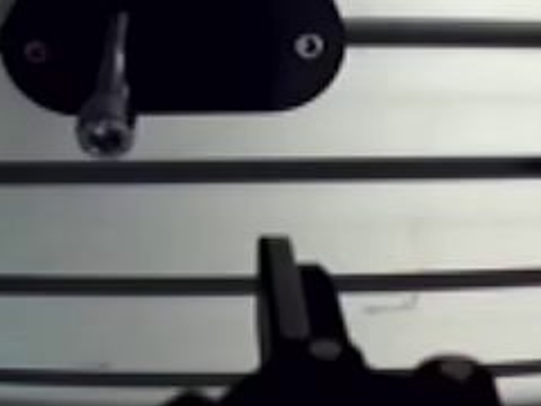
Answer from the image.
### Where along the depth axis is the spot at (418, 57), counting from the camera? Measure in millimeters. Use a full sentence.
The z-distance from the camera to the spot at (418, 57) is 270 millimetres.

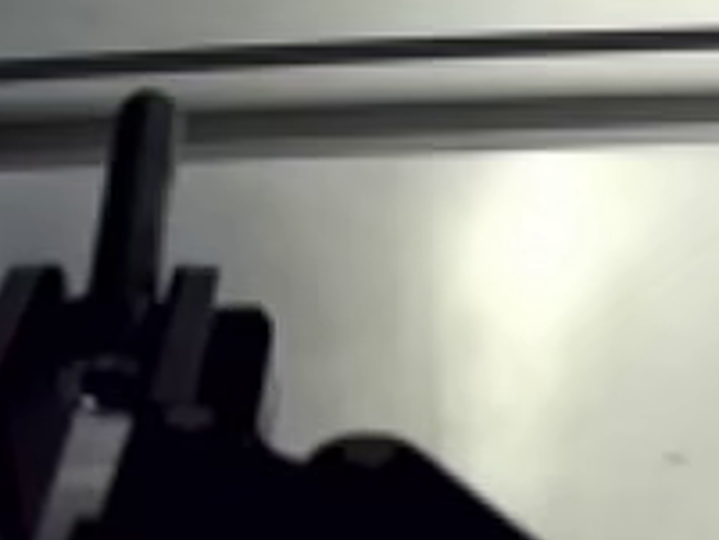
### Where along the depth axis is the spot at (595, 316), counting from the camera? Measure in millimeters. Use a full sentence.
The z-distance from the camera to the spot at (595, 316) is 497 millimetres.

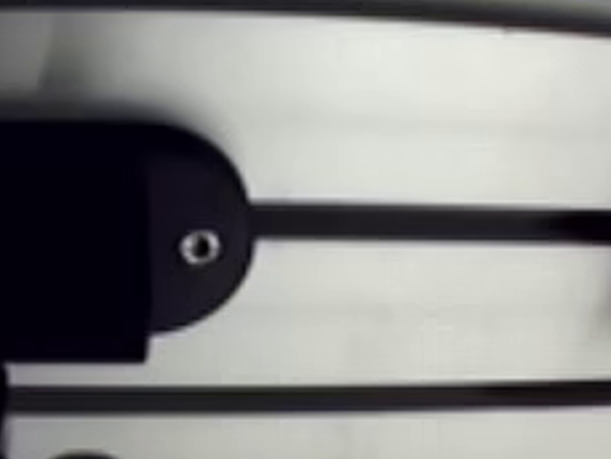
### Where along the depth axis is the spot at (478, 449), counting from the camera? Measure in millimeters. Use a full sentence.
The z-distance from the camera to the spot at (478, 449) is 263 millimetres.

